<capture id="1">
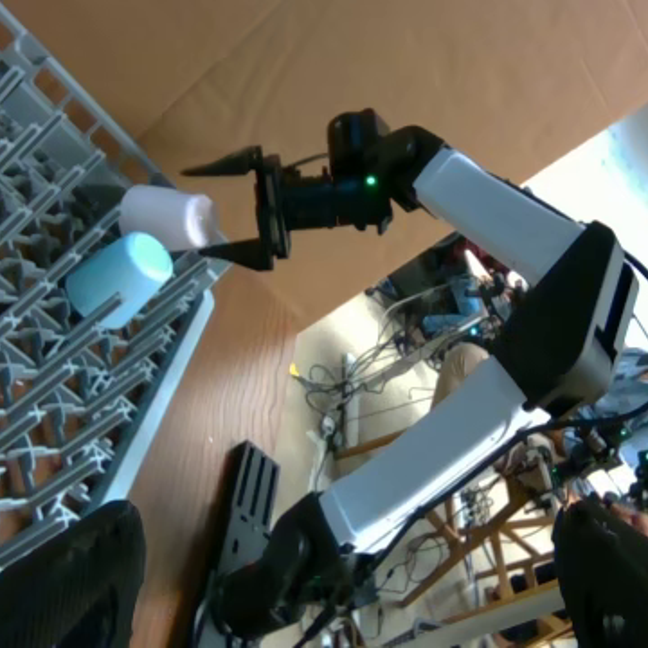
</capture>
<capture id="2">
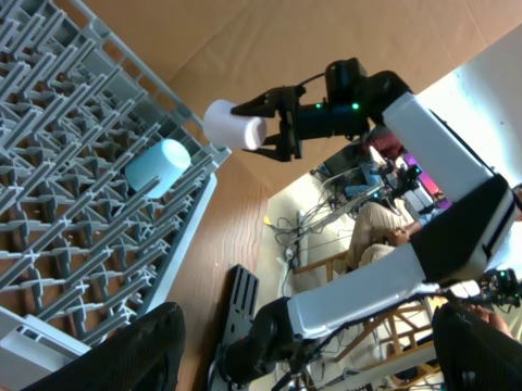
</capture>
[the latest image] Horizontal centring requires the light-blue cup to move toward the right.
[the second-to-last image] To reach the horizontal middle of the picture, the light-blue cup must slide right.
